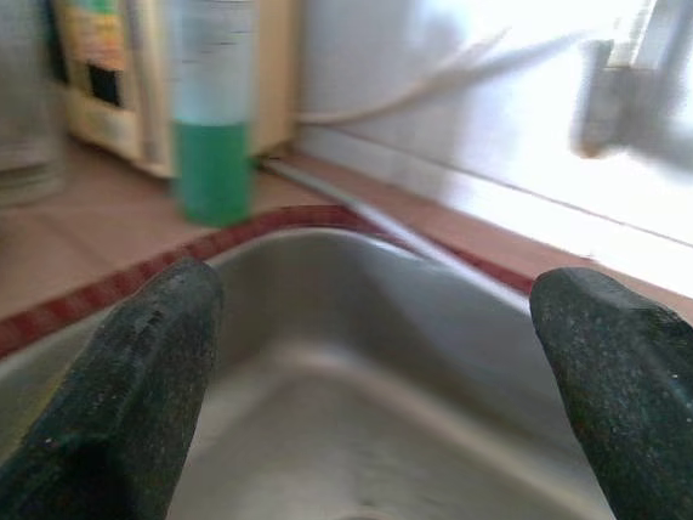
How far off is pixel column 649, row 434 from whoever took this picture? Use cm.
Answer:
6.7 cm
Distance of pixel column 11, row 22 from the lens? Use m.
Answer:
0.332 m
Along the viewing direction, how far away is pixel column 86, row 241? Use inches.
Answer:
13.5 in
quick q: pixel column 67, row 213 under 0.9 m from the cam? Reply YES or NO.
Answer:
YES
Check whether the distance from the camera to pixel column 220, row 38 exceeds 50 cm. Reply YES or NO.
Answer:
NO
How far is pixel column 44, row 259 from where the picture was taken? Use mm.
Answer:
319 mm
